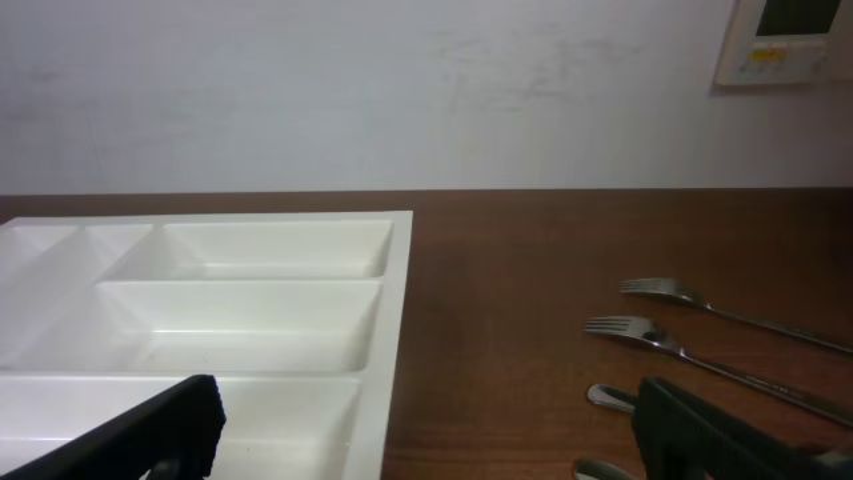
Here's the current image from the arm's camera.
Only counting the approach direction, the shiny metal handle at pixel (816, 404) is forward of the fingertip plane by 15 cm.
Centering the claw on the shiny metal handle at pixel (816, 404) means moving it 26 cm to the right and 15 cm down.
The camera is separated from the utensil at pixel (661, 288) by 39 cm.
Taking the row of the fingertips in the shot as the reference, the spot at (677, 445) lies below it.
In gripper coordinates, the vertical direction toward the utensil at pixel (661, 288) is down.
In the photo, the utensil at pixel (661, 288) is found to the right of the gripper.
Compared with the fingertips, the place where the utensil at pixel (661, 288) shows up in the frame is higher.
